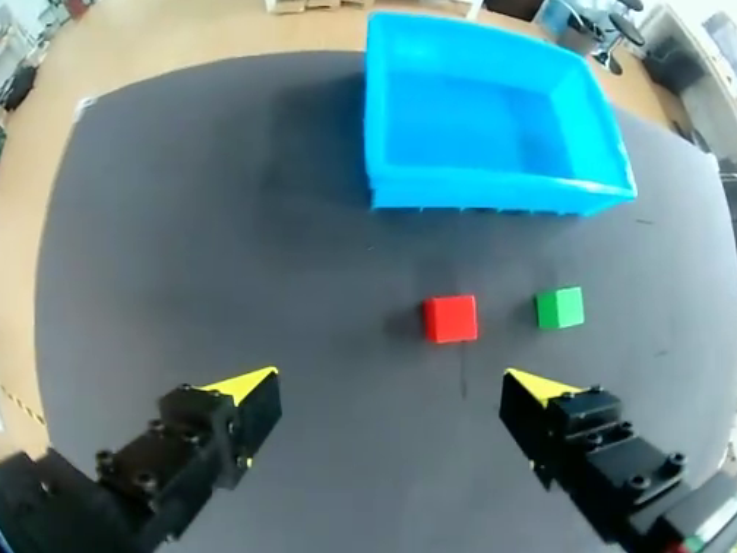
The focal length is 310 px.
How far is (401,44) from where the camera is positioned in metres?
0.218

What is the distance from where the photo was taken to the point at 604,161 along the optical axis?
8.09 inches

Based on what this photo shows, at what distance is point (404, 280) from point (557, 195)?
13.6 centimetres

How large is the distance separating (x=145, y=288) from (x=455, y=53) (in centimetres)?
35.4

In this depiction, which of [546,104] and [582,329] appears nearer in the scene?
[582,329]

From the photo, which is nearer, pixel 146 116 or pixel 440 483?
pixel 440 483

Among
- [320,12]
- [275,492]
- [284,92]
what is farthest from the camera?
[320,12]

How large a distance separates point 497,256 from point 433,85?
0.176m

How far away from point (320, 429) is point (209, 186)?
218mm

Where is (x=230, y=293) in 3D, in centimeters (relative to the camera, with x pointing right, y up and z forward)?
(-10.8, -1.4, 22.3)

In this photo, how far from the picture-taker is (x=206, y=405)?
75 mm

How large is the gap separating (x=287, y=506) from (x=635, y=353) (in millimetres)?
370

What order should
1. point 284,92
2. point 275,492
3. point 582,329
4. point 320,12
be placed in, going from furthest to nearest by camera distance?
point 320,12 → point 284,92 → point 582,329 → point 275,492

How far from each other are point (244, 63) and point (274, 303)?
0.262m

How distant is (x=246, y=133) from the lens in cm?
24.5

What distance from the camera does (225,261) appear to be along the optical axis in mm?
227

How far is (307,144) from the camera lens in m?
0.245

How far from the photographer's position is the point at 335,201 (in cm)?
23.8

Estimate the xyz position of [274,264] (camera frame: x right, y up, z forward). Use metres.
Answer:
(-0.072, 0.009, 0.228)

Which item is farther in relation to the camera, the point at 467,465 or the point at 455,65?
the point at 455,65

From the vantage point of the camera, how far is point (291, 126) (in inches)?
9.73

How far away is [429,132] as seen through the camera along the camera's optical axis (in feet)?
0.808

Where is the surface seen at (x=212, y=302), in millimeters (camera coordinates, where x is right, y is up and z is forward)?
(-123, -21, 221)
